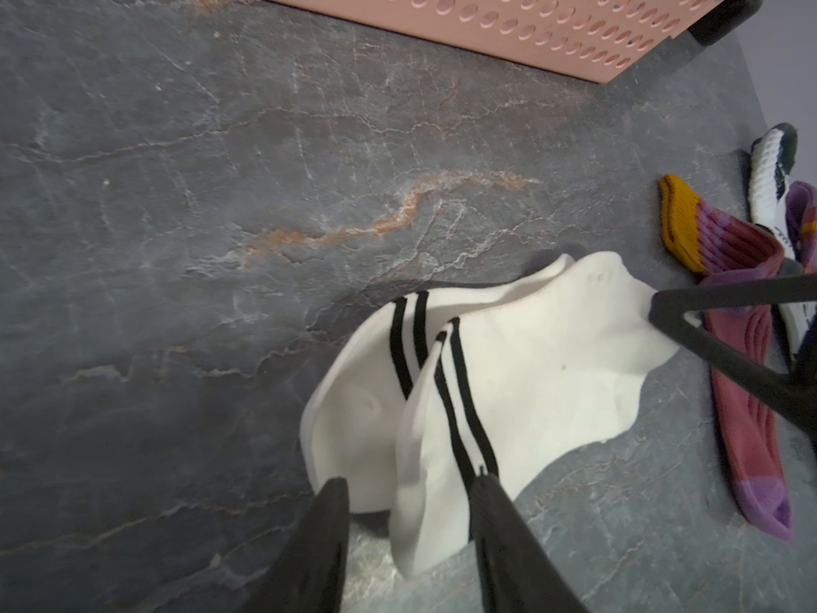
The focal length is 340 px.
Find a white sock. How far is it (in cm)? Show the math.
Location: (537, 367)
Endpoints: (450, 323), (549, 462)
Apparent size = √((549 − 450)² + (462 − 323)²) = 171 px
Real size ≈ 8.2 cm
Depth = focal length × real size / apparent size = 340 × 8.2 / 171 = 16.3 cm
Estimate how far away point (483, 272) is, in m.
0.177
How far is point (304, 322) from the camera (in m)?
0.130
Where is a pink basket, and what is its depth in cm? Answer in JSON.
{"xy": [585, 39], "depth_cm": 21.6}
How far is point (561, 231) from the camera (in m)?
0.215
